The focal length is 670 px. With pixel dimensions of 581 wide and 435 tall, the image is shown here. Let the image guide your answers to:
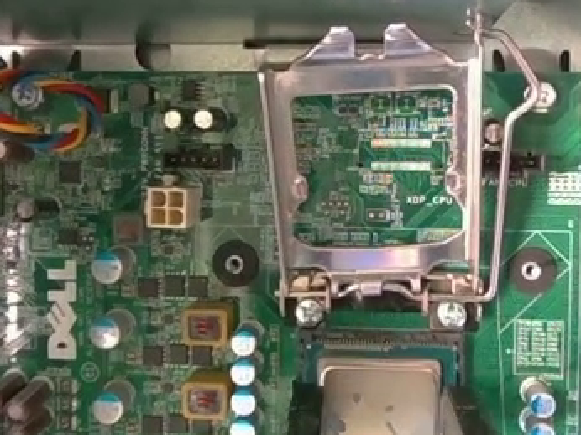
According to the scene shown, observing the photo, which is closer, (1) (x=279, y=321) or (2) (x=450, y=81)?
(2) (x=450, y=81)

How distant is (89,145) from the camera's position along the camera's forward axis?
177 mm

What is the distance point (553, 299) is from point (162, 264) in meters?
0.101

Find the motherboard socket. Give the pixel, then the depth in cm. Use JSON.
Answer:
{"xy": [382, 346], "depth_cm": 16.8}

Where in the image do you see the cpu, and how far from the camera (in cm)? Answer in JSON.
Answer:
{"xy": [382, 417], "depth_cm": 16.7}

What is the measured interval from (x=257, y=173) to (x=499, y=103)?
0.064m

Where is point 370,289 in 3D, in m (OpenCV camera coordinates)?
(0.020, 0.017, 0.164)

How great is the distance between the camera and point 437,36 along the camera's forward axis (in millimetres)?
161

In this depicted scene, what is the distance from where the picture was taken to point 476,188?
0.485 ft

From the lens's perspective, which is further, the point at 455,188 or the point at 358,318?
the point at 358,318

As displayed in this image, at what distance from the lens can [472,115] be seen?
0.142m

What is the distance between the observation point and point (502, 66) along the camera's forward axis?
0.553 ft

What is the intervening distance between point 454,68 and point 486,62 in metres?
0.037

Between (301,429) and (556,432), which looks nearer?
(301,429)

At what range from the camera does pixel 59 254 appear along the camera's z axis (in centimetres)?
18.2

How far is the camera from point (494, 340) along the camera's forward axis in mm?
169

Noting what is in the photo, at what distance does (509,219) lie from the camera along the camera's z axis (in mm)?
165

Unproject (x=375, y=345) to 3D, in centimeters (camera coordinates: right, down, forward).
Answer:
(2.1, 3.2, 16.9)

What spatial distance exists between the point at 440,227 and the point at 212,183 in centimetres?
6.0
